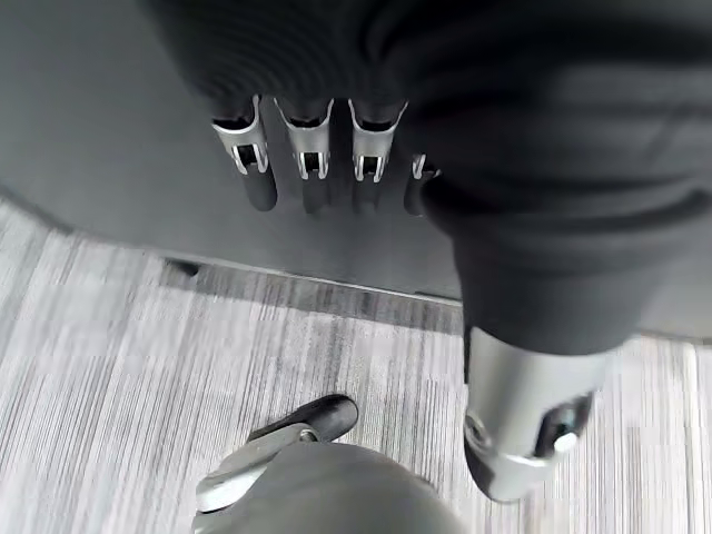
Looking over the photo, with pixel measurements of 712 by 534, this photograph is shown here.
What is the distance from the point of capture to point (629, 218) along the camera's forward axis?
2.39 inches

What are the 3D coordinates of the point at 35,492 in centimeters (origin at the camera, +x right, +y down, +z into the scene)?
(-51.0, 31.8, 53.8)

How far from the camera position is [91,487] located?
546mm

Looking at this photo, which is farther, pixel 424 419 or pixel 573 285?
pixel 424 419

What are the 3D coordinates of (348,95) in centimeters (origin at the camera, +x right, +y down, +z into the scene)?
(-0.3, -4.1, 7.5)

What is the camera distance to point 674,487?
670 mm

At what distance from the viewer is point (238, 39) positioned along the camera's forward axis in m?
0.066

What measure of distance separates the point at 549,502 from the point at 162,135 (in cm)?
77.5

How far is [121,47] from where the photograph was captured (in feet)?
0.443

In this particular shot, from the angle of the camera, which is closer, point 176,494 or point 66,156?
point 66,156

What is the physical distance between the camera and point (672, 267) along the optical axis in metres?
0.067

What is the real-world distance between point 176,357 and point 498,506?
1.999ft

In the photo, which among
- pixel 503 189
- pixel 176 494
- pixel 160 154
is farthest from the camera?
pixel 176 494

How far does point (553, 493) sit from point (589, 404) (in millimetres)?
682

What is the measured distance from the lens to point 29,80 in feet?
0.517

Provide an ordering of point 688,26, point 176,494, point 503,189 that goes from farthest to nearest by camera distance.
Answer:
point 176,494, point 503,189, point 688,26

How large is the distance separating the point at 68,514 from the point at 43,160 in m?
0.589

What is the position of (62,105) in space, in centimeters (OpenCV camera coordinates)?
(-14.9, -9.0, 17.2)

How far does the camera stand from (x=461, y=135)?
65 millimetres

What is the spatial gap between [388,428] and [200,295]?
0.404 m

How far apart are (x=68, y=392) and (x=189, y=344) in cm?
19.7

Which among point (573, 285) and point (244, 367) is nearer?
point (573, 285)

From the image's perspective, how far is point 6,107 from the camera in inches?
6.83
